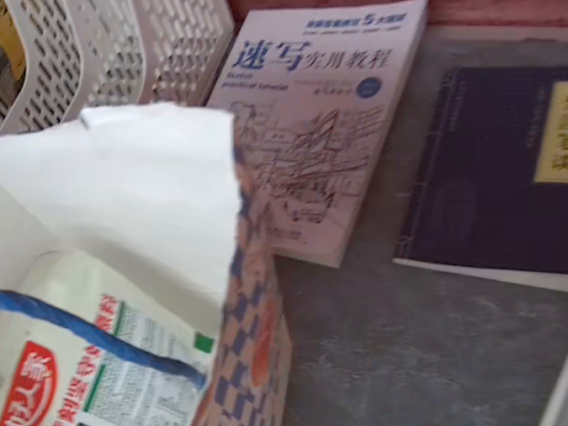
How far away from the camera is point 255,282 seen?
257 millimetres

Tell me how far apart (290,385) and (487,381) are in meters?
0.142

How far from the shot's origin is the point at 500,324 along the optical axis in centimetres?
45.2

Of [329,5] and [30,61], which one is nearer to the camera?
[30,61]

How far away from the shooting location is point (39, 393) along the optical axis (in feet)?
1.029

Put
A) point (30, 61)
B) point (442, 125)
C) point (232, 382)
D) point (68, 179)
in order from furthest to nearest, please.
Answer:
point (30, 61), point (442, 125), point (68, 179), point (232, 382)

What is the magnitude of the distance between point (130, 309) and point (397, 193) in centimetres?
27.5

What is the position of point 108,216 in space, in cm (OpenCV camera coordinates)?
(-9.8, 0.2, 30.6)

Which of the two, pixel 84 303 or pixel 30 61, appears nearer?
pixel 84 303

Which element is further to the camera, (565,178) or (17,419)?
(565,178)

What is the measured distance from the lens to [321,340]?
47.6 centimetres

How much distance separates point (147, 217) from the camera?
300mm

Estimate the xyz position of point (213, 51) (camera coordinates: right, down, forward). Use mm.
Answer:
(-85, -164, 663)

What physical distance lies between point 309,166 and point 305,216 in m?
0.052

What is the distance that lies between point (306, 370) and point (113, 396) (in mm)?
182

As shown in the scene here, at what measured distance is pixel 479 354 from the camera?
0.444 metres

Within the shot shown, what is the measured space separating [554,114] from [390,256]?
0.536 feet

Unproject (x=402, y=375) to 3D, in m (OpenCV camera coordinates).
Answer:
(0.087, 0.118, 0.447)

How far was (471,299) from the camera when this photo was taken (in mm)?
467

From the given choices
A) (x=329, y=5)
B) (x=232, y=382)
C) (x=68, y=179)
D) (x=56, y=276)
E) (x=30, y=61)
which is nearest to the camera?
(x=232, y=382)

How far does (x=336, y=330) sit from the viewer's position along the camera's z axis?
0.477 metres

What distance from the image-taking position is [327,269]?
509 millimetres

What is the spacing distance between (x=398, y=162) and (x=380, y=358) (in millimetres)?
173
